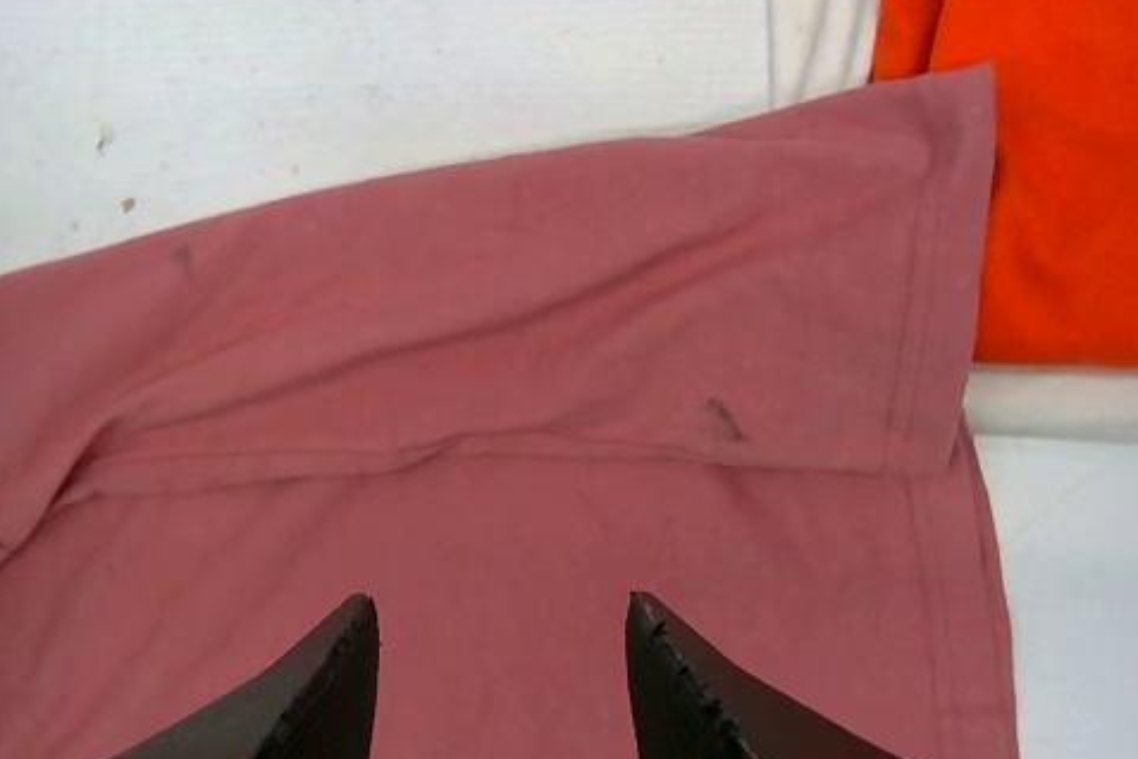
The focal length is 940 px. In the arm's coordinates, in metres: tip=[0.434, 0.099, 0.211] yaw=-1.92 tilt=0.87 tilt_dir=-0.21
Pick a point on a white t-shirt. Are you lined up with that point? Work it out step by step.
White t-shirt: at (1091, 402)
Going straight down, the gripper lands at: (598, 519)
Error right in the image ≈ 0.157 m
Error up in the image ≈ 0.041 m
Image right, in the arm's axes = (cos(yaw), sin(yaw)) = (cos(-1.92), sin(-1.92)) = (-0.342, -0.940)
Image up, in the arm's axes = (-sin(yaw), cos(yaw)) = (0.940, -0.342)
Move = error right × image right + error up × image up = 0.157 × (-0.342, -0.940) + 0.041 × (0.940, -0.342) = (-0.015, -0.162) m
Goal = tip + move = (0.434, 0.099) + (-0.015, -0.162) = (0.419, -0.063) m
Length of the move = √((-0.015)² + (-0.162)²) = 0.163 m
Lined up (within 0.02 m)? 0.163 ≥ 0.02, so no
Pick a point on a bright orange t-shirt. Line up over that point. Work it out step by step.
Bright orange t-shirt: at (1115, 132)
Going straight down, the gripper lands at: (598, 519)
Error right in the image ≈ 0.151 m
Error up in the image ≈ 0.115 m
Image right, in the arm's axes = (cos(yaw), sin(yaw)) = (cos(-1.92), sin(-1.92)) = (-0.342, -0.940)
Image up, in the arm's axes = (-sin(yaw), cos(yaw)) = (0.940, -0.342)
Move = error right × image right + error up × image up = 0.151 × (-0.342, -0.940) + 0.115 × (0.940, -0.342) = (0.056, -0.181) m
Goal = tip + move = (0.434, 0.099) + (0.056, -0.181) = (0.490, -0.082) m
Length of the move = √(0.056² + (-0.181)²) = 0.189 m
Lined up before the move (within 0.02 m)? 0.189 ≥ 0.02, so no
